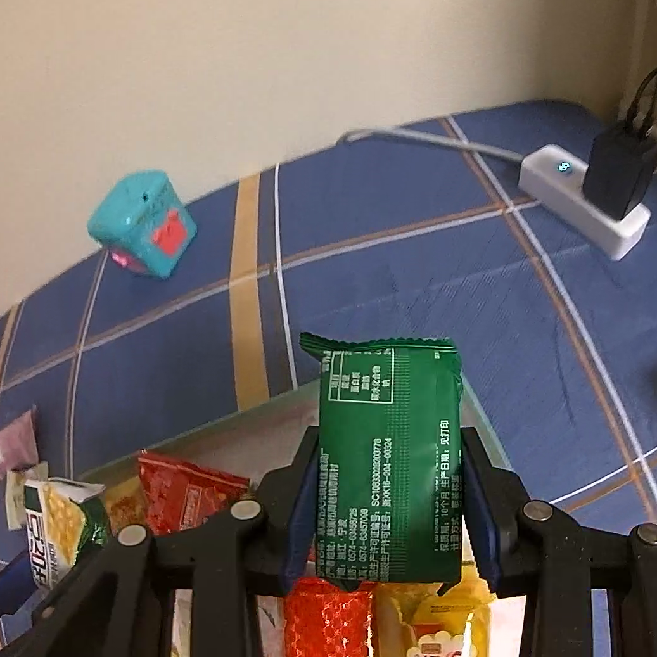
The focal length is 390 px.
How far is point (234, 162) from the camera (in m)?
0.379
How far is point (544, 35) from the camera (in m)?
0.322
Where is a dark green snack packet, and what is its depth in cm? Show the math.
Position in the image: (389, 459)
Edges: (318, 461), (460, 453)
Size in the image = √((460 − 318)² + (461 − 453)²) = 142 px
Physical size ≈ 3.9 cm
Depth = focal length × physical size / size in the image = 390 × 3.9 / 142 = 10.7 cm
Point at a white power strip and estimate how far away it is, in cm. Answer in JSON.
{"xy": [589, 199], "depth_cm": 26.4}
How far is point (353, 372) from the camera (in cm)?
11.1
